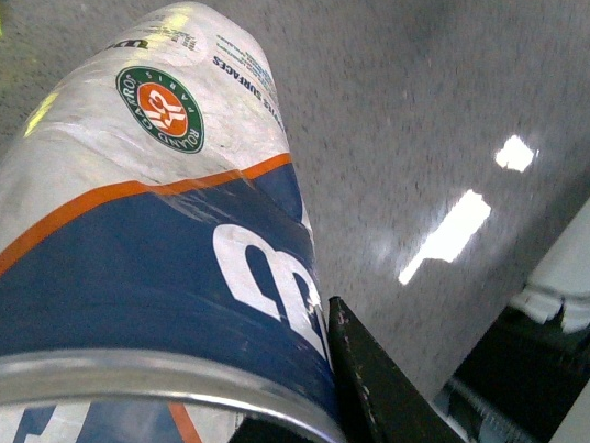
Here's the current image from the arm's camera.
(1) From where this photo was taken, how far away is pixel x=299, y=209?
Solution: Estimated at 0.13 metres.
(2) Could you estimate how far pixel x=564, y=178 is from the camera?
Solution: Somewhere near 0.41 metres.
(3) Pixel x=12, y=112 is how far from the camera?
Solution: Depth: 0.31 metres.
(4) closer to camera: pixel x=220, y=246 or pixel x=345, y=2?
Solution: Pretty sure it's pixel x=220, y=246.
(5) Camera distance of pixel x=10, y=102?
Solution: About 0.31 metres.
